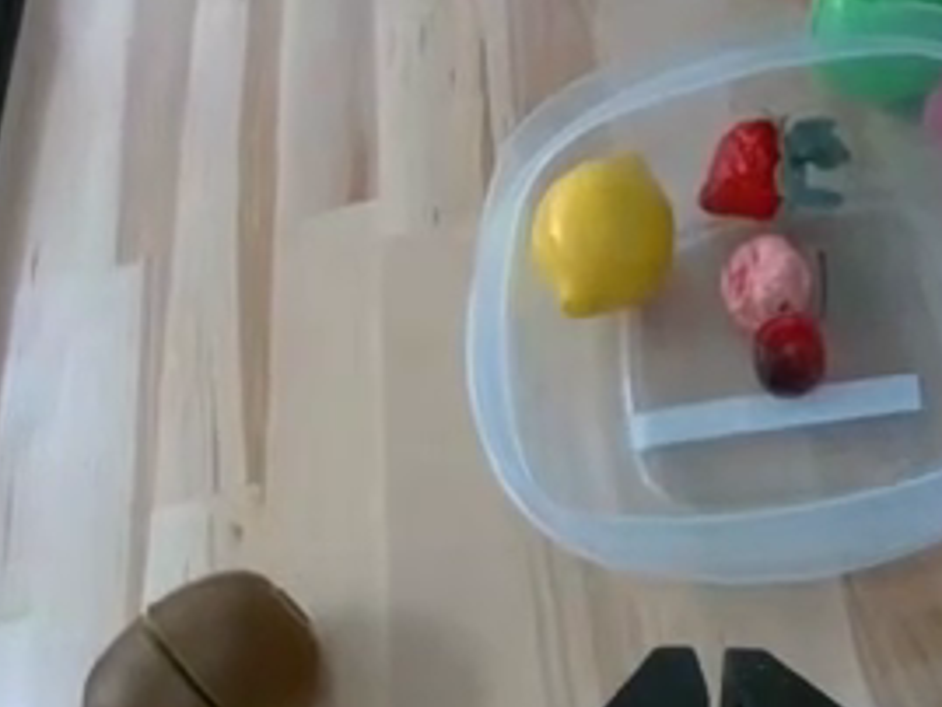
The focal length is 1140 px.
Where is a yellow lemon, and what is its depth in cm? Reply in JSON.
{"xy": [600, 232], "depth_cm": 34.2}
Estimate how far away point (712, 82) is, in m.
0.368
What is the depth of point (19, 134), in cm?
48.8
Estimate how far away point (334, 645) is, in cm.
34.3
